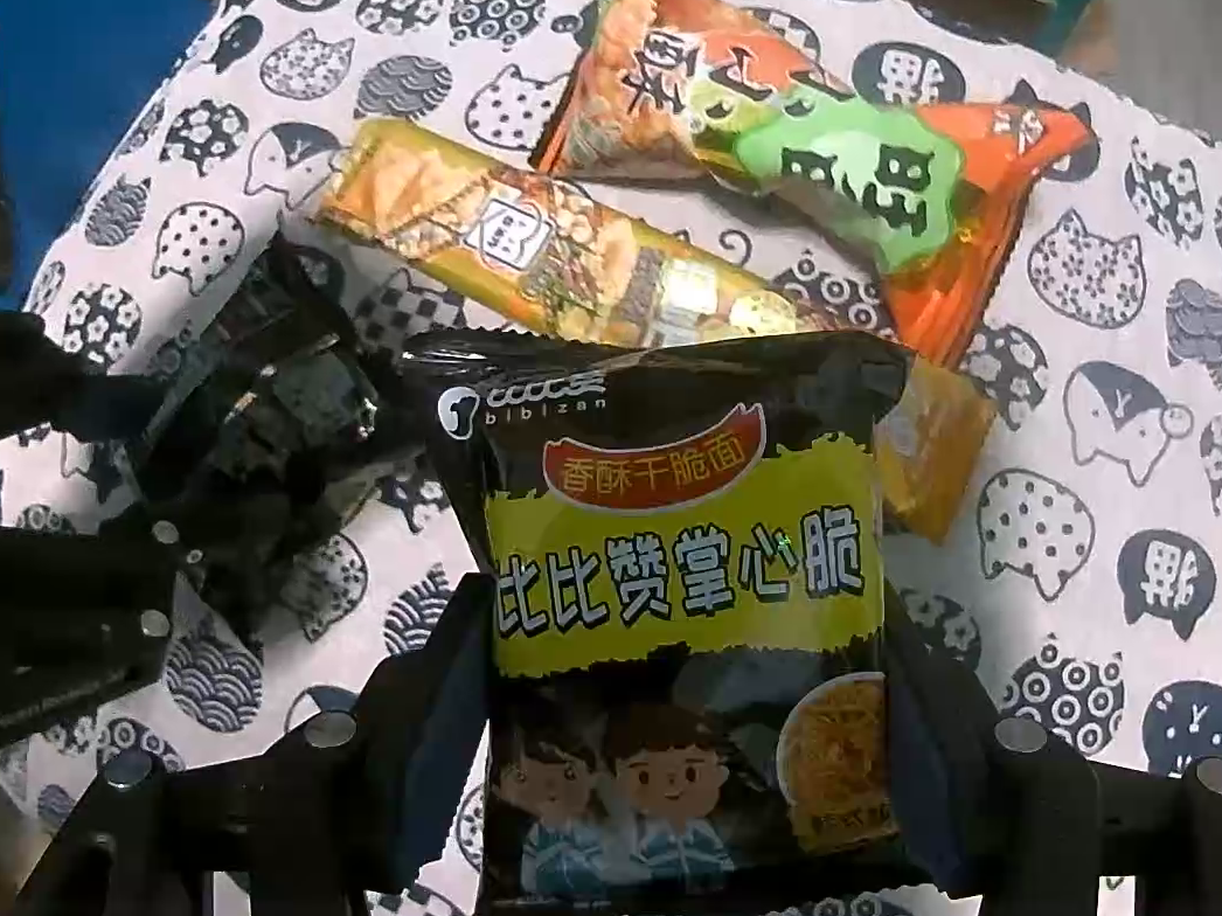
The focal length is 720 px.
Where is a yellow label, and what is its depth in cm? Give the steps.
Position in the image: (772, 562)
Edges: (498, 573), (877, 538)
Span in the image = √((877 − 498)² + (573 − 538)²) = 381 px
Actual span ≈ 5.5 cm
Distance from the camera = focal length × actual span ÷ span in the image = 720 × 5.5 ÷ 381 = 10.4 cm
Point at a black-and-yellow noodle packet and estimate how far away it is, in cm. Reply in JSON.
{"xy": [668, 514], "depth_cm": 10.2}
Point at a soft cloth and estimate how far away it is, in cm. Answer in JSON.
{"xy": [1201, 367], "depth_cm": 19.8}
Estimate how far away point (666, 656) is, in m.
0.098
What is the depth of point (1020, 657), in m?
0.184
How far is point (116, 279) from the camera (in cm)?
21.9
